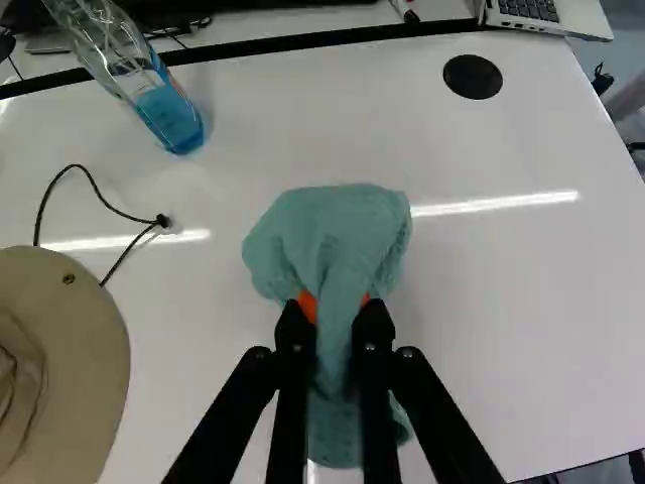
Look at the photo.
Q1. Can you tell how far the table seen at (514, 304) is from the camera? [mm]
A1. 273

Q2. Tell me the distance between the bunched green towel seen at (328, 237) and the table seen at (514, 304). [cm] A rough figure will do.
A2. 26

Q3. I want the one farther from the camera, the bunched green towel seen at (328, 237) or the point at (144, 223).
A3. point at (144, 223)

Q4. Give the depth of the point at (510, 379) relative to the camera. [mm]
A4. 250

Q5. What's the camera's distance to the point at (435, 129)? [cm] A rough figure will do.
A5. 34

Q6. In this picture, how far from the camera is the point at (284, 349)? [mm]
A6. 113

